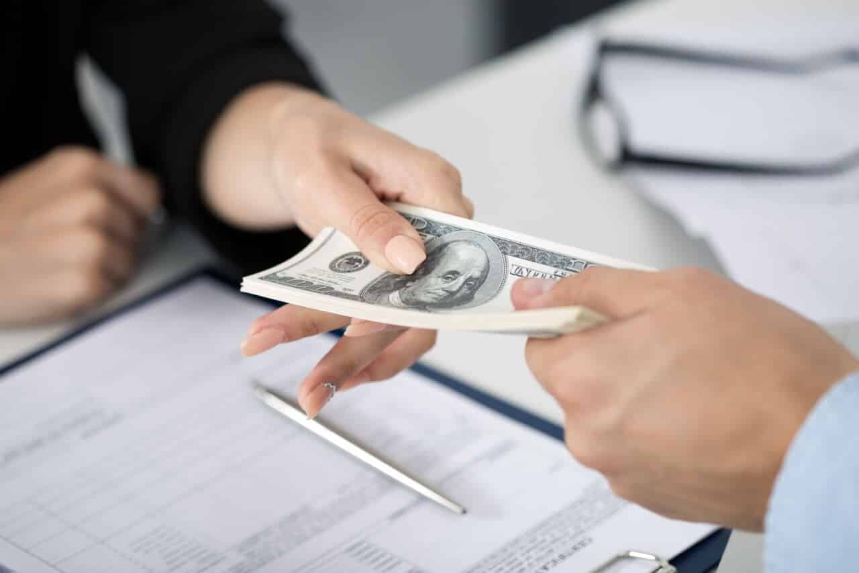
**In this picture, how far from the camera is the surface at column 722, row 427 in centimeters?**
35.5cm from the camera.

**is the hundred dollar bill @ column 437, row 282 further away than 30cm from cam
(yes/no)**
yes

**What is the true 3D distance from the hundred dollar bill @ column 437, row 282 to the white pen @ column 349, row 446 in centimeters?**
Roughly 7.2cm in a straight line.

